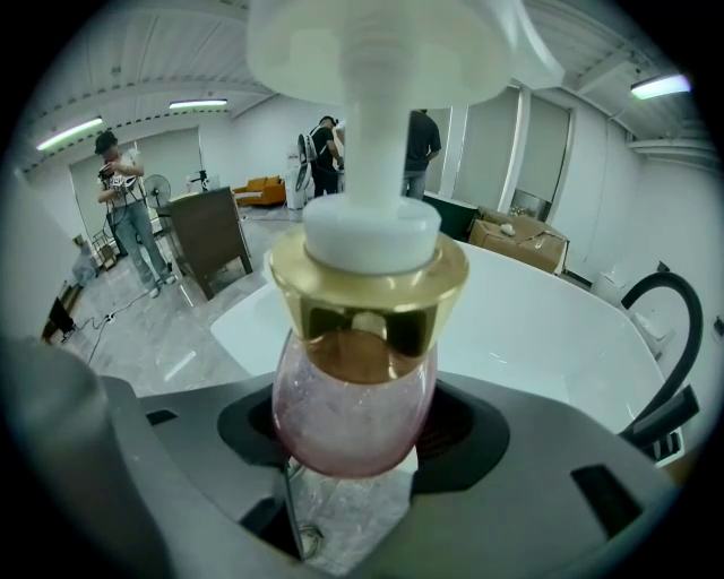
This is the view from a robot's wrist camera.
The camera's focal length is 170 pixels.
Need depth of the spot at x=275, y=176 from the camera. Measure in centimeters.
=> Close to 326.5cm.
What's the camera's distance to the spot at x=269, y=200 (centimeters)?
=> Depth: 318.9cm.
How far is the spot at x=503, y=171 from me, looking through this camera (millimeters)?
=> 1738mm or so.
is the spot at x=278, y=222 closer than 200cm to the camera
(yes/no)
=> No.
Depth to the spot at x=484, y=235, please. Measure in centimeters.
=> It's roughly 122.1cm from the lens.
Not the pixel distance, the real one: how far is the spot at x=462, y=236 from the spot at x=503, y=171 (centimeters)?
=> Looks like 122.1cm.
